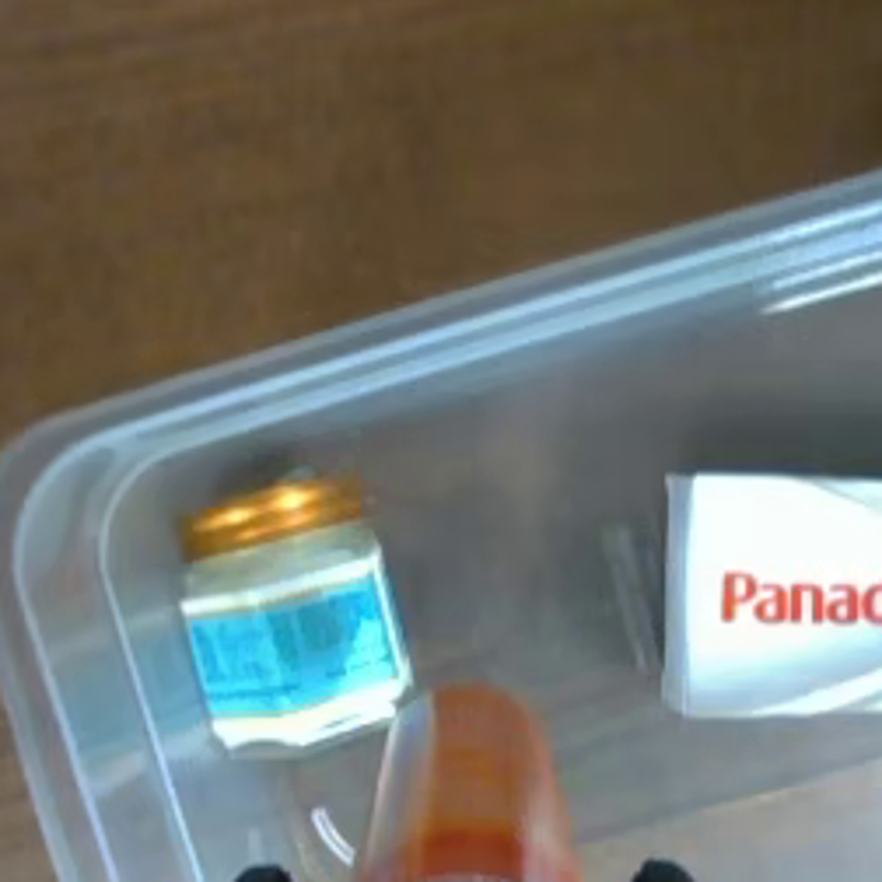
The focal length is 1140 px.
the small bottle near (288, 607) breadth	1.6 in
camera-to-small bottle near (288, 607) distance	8.6 in
